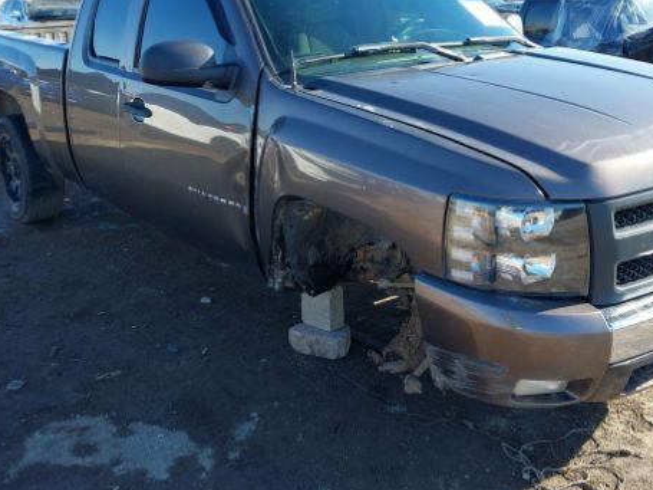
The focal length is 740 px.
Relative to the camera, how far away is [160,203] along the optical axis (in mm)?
4025

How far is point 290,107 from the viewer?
3.03 meters

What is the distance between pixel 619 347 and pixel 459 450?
3.22 feet

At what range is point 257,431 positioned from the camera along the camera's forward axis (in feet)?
10.7

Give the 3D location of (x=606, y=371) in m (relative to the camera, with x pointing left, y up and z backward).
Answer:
(-0.91, -0.41, -2.40)

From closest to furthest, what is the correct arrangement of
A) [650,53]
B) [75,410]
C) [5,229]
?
[75,410]
[5,229]
[650,53]

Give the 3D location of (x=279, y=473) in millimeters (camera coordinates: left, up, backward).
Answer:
(186, -902, -2990)

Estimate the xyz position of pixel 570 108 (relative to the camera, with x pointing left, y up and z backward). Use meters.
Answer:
(-0.92, 0.51, -2.73)

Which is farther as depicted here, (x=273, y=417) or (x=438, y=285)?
(x=273, y=417)

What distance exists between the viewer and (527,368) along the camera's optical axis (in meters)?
2.39

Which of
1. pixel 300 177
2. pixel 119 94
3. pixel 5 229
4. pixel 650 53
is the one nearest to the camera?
pixel 300 177

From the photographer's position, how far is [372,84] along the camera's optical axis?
3044 millimetres

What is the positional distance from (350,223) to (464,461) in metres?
1.08

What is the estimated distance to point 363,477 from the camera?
2950mm

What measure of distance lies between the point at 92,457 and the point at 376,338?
1.56 m

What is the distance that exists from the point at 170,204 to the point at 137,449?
130 centimetres

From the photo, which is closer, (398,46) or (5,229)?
(398,46)

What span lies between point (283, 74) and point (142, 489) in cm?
178

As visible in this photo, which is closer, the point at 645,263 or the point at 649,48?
the point at 645,263

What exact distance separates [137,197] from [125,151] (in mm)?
274

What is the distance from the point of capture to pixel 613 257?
2.35 m

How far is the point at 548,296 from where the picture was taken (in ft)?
7.86

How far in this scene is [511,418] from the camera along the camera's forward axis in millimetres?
3316
